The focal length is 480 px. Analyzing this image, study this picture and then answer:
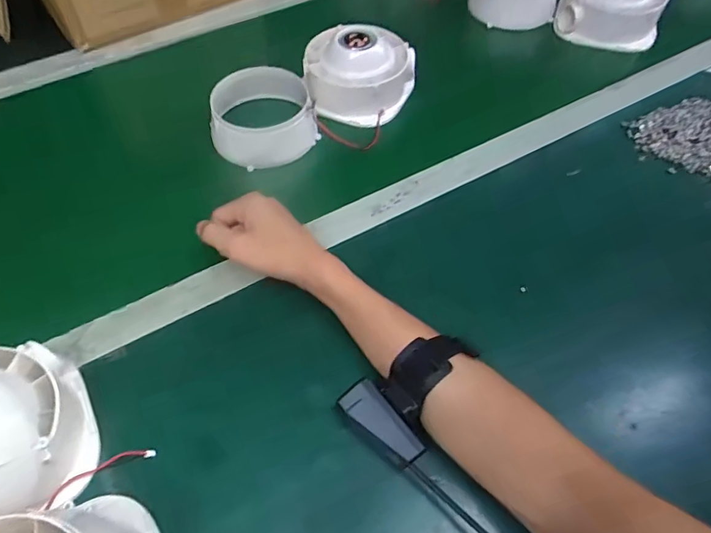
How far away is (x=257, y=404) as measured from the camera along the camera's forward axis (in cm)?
37.9

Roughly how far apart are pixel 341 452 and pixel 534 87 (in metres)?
0.67

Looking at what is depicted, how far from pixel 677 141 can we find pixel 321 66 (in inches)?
16.47

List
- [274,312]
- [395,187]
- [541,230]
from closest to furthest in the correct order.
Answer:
[274,312], [395,187], [541,230]

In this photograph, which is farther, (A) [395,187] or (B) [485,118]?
(B) [485,118]

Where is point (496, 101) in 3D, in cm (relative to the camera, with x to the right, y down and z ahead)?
(23.9, -28.2, 84.8)

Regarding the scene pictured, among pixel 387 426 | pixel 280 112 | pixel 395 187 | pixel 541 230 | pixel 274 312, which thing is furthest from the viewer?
pixel 541 230

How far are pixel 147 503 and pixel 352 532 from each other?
154 millimetres

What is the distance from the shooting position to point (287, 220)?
0.44m

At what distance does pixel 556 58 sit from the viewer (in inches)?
29.60

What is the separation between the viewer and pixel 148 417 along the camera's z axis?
38.0cm

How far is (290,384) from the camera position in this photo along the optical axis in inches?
15.21

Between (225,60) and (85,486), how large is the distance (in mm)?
614

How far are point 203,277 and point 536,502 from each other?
33.6 centimetres

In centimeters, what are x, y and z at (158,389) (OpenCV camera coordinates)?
(-16.4, 10.2, 38.9)

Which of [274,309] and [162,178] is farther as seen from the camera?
[162,178]

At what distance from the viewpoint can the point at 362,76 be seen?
58.0 centimetres

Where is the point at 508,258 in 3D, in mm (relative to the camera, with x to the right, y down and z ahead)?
(275, -14, 890)

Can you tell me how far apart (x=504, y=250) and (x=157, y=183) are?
601 mm

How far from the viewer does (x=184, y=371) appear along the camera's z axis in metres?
0.39

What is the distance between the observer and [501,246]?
88.5 cm

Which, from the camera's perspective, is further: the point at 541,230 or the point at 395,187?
the point at 541,230

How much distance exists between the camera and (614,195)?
26.14 inches
